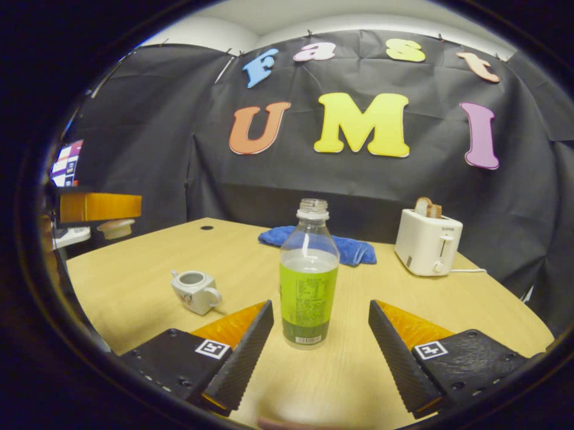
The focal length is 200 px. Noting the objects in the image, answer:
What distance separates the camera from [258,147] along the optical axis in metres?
0.90

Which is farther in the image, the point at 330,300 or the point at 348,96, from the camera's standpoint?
the point at 348,96

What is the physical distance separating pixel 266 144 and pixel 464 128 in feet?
2.85

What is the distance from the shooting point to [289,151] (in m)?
0.81

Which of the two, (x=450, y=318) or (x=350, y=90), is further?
(x=350, y=90)

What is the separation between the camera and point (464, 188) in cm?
44.8

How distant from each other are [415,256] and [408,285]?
0.313 feet

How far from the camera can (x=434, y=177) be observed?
50.8 cm

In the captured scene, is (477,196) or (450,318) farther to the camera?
(477,196)

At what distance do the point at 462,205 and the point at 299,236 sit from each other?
2.158ft

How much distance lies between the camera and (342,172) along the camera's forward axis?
2.278ft

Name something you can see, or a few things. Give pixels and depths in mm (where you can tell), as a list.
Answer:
- small white teapot (196,291): 246 mm
- counter (359,370)
- water bottle (308,278)

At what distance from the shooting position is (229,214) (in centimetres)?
102.3

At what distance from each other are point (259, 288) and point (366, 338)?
0.23 metres

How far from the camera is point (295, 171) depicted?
795 millimetres

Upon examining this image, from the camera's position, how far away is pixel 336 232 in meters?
0.73

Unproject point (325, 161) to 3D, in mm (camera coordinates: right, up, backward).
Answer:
(146, 242, -726)

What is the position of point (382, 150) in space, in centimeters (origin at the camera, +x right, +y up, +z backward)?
(33.8, 27.7, -60.7)
